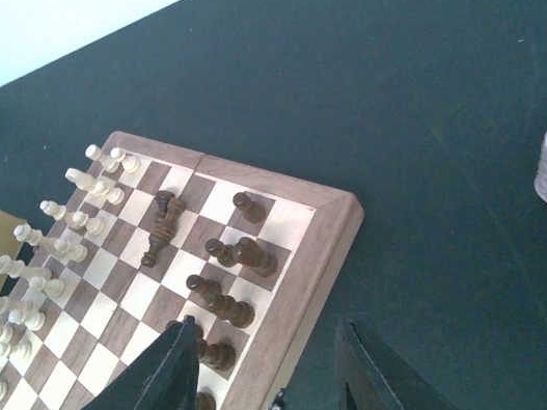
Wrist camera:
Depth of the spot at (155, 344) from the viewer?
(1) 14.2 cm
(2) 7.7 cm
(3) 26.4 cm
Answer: 2
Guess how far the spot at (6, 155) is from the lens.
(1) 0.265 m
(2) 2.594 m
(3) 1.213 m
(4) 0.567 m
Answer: 4
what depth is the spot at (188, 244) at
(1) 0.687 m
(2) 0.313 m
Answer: 2
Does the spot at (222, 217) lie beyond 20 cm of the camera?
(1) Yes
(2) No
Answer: 1
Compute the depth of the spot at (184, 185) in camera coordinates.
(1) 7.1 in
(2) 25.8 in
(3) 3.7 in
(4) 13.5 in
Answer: 4
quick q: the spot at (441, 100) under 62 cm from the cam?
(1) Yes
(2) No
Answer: 1
